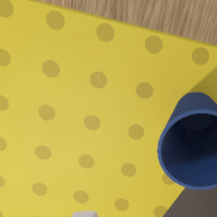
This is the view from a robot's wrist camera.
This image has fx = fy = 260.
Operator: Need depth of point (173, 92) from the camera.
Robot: around 292 mm
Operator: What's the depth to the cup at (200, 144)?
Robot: around 266 mm
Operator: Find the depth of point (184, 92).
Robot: around 288 mm
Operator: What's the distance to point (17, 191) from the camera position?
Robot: around 387 mm
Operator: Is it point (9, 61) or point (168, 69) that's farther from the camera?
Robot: point (9, 61)
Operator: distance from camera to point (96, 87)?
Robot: around 316 mm
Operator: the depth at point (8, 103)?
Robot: around 351 mm
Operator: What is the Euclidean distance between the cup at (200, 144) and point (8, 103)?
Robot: around 226 mm
